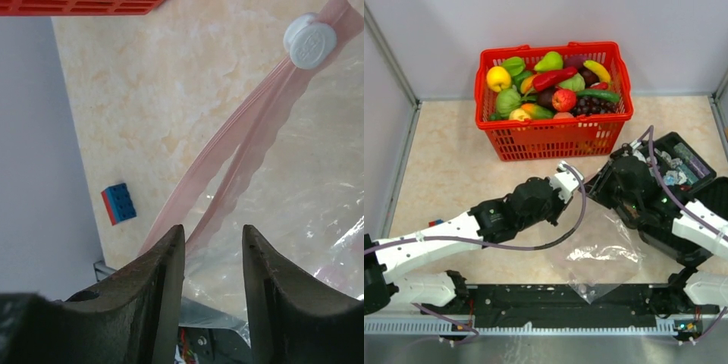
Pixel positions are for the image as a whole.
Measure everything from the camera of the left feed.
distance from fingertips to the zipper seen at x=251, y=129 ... 21.2 cm
